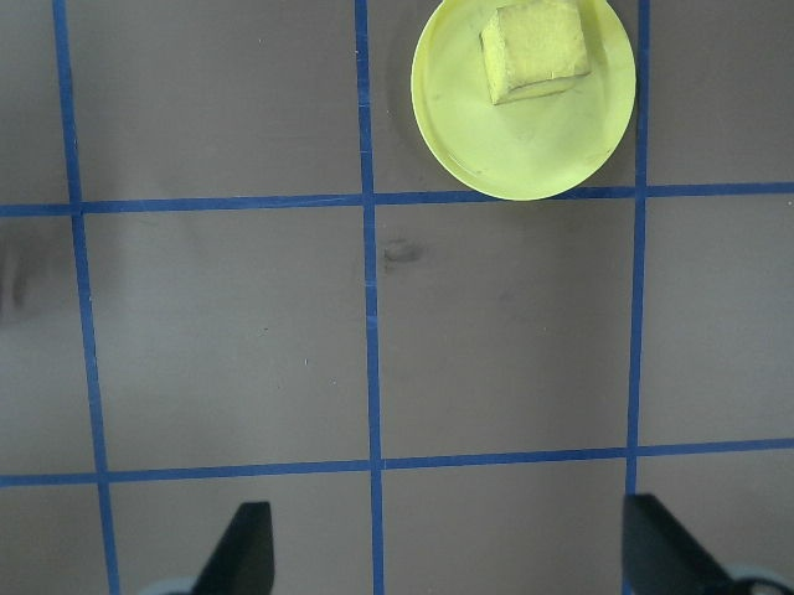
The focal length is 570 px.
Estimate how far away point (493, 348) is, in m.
0.518
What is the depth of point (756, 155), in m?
0.506
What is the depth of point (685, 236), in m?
0.512
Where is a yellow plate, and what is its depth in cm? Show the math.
Pixel: (525, 149)
Opposite edges: (412, 99), (633, 99)
Apparent size = 633 − 412 = 221 px
Actual size ≈ 18.3 cm
Depth = focal length × actual size ÷ apparent size = 570 × 18.3 ÷ 221 = 47.2 cm
